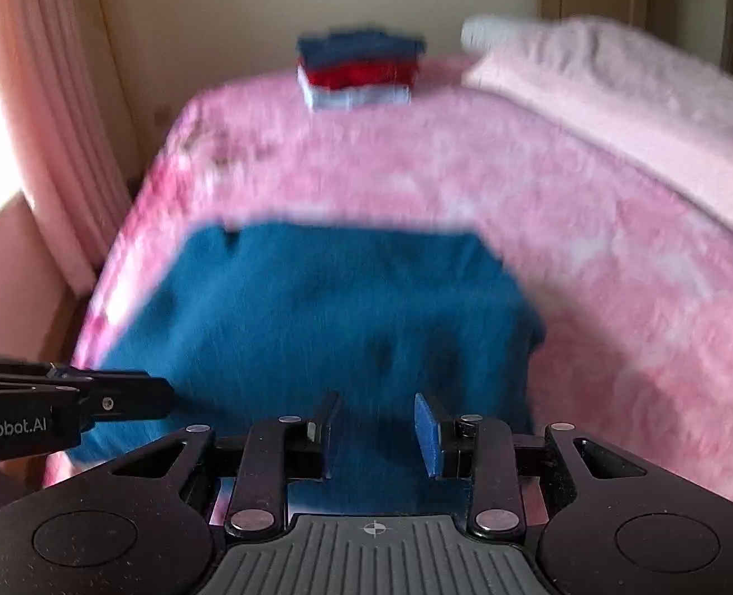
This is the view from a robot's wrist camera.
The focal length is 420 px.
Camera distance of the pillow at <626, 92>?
Roughly 51.4 cm
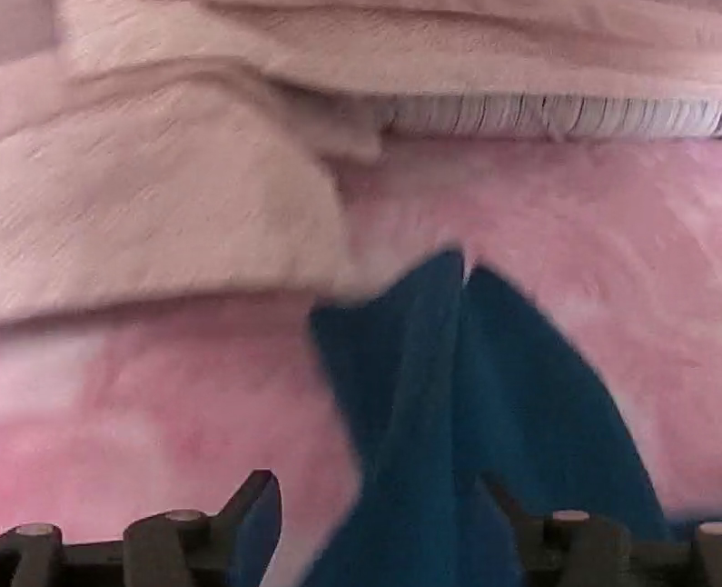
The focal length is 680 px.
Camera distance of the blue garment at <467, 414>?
Roughly 22.9 cm
